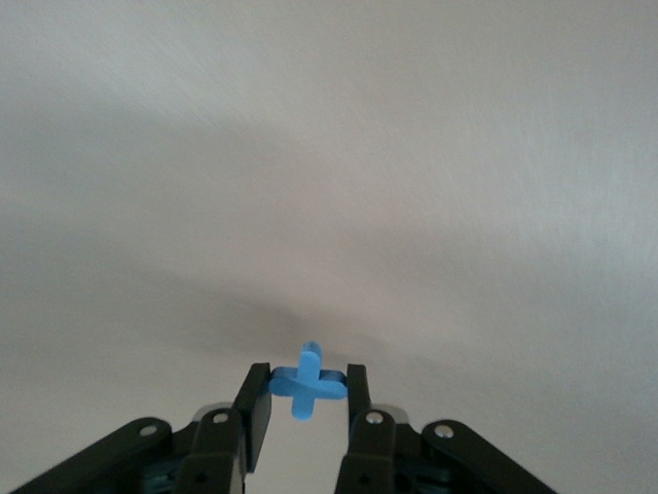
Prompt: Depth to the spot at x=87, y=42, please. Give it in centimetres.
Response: 17.3 centimetres

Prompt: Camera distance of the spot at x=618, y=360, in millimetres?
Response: 186 millimetres

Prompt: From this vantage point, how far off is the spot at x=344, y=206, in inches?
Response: 7.1 inches

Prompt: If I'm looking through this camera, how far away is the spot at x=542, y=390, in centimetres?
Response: 19.1 centimetres

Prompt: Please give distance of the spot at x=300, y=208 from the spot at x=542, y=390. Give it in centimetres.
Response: 14.5 centimetres

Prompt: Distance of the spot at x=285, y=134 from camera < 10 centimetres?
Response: No

